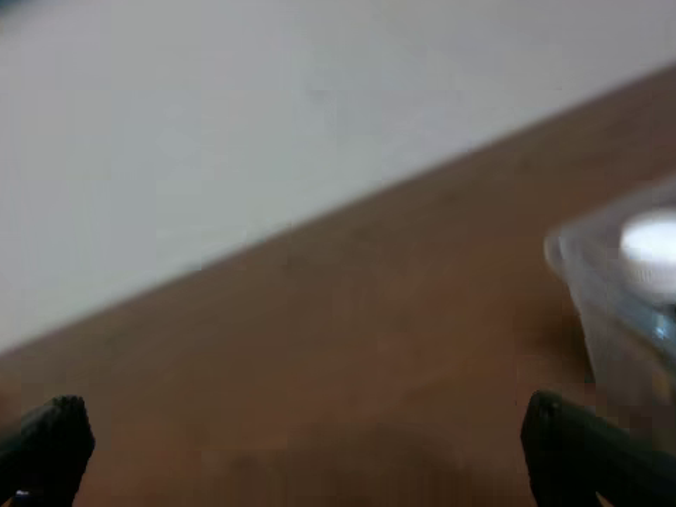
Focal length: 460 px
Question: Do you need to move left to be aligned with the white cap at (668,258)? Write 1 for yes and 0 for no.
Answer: 0

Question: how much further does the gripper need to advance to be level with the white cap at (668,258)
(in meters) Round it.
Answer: 0.09

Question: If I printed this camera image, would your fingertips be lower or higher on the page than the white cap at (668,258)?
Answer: lower

